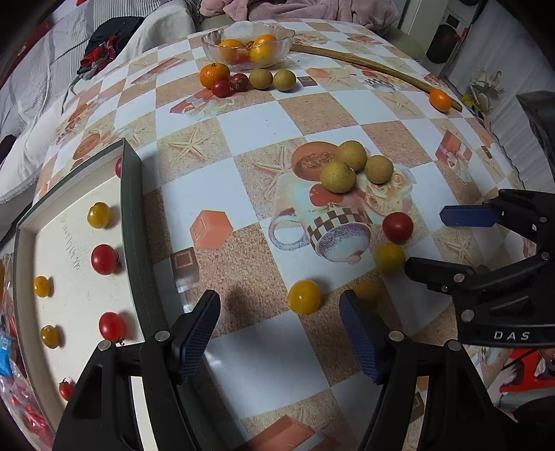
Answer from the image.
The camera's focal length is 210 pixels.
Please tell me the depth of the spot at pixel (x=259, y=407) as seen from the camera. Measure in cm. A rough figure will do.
Maybe 11 cm.
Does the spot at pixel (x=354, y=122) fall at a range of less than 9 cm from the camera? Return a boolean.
False
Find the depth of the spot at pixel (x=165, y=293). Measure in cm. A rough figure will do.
About 13 cm.
